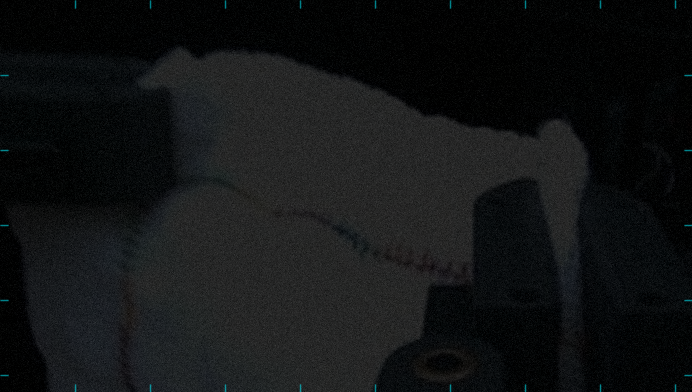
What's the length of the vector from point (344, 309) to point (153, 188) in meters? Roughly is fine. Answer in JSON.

{"value_m": 0.06}

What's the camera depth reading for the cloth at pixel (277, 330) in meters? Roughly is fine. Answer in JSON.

{"value_m": 0.14}

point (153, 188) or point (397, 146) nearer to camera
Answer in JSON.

{"value": "point (397, 146)"}

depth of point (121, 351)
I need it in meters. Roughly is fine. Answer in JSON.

{"value_m": 0.17}

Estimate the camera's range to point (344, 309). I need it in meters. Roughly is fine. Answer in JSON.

{"value_m": 0.13}

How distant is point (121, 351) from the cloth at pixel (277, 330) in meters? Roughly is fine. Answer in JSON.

{"value_m": 0.05}

